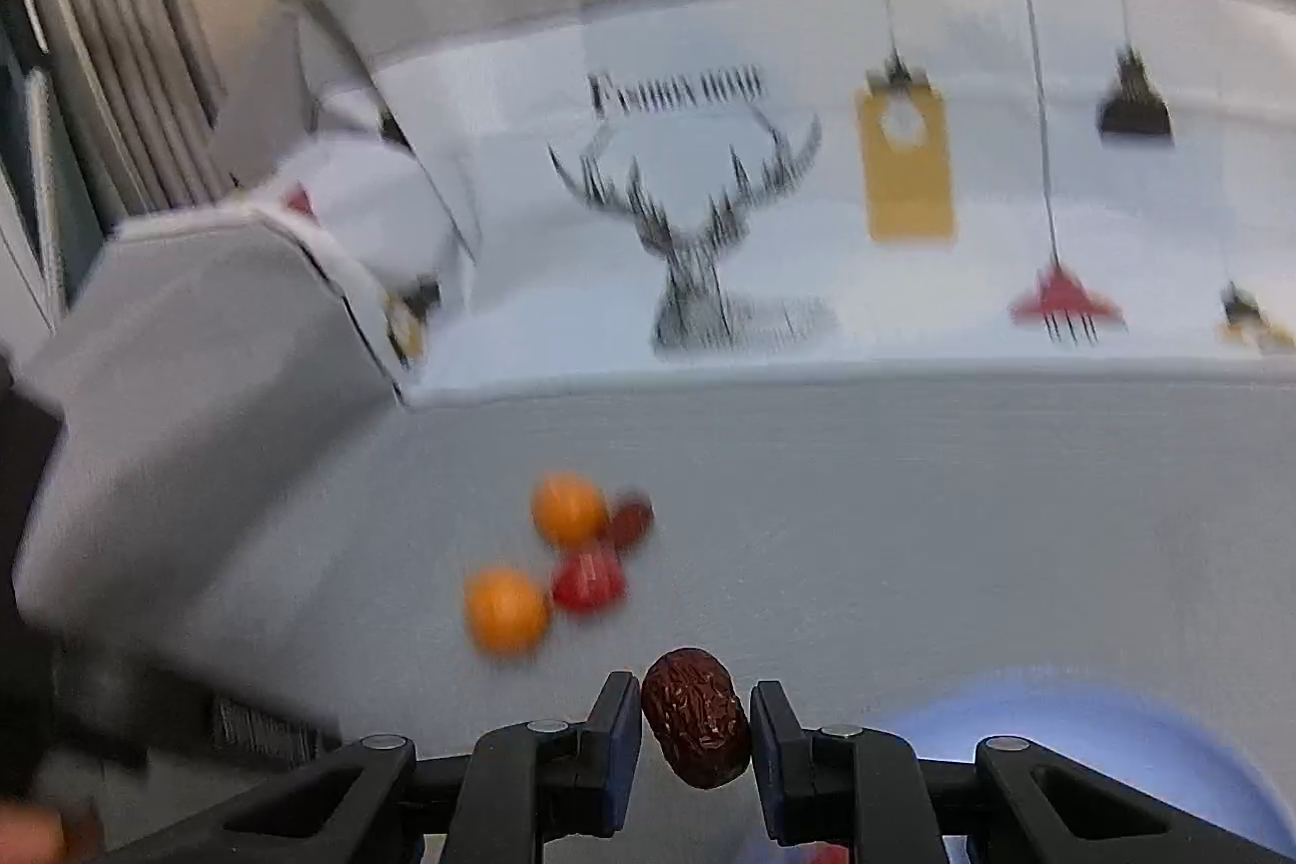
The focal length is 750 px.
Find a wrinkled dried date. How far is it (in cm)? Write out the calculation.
Position in the image: (690, 704)
Endpoints: (656, 736), (737, 700)
Apparent size = √((737 - 656)² + (736 - 700)²) = 89 px
True size ≈ 1.6 cm
Distance from the camera = focal length × true size / apparent size = 750 × 1.6 / 89 = 13.5 cm
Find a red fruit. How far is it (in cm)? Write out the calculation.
Position in the image: (590, 577)
Endpoints: (552, 592), (621, 569)
Apparent size = √((621 - 552)² + (592 - 569)²) = 73 px
True size ≈ 3.2 cm
Distance from the camera = focal length × true size / apparent size = 750 × 3.2 / 73 = 32.9 cm
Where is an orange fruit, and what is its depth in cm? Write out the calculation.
Position in the image: (506, 605)
Endpoints: (506, 567), (506, 655)
Apparent size = 655 - 567 = 88 px
True size ≈ 3.8 cm
Distance from the camera = focal length × true size / apparent size = 750 × 3.8 / 88 = 32.4 cm
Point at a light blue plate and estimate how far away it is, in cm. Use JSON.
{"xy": [1135, 740], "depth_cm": 22.3}
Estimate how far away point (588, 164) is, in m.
0.493
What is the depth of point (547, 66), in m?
0.465
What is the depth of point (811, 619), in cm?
31.1
